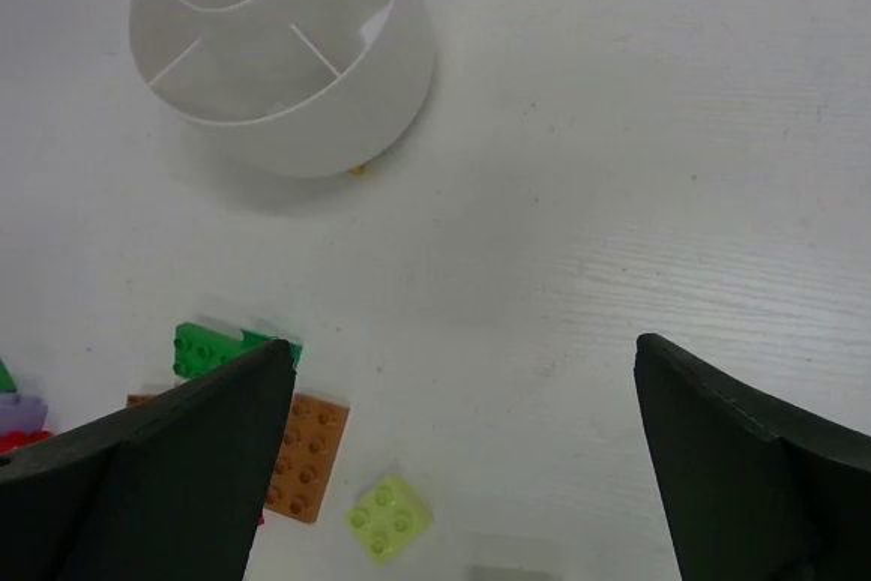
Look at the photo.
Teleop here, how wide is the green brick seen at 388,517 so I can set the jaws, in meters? 0.035 m
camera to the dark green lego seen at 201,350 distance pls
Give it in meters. Close to 0.335 m.
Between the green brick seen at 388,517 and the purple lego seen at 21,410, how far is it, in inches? Around 9.5 in.
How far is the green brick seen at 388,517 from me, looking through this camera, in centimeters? Depth: 29.6 cm.
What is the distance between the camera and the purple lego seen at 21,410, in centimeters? Close to 35.3 cm.
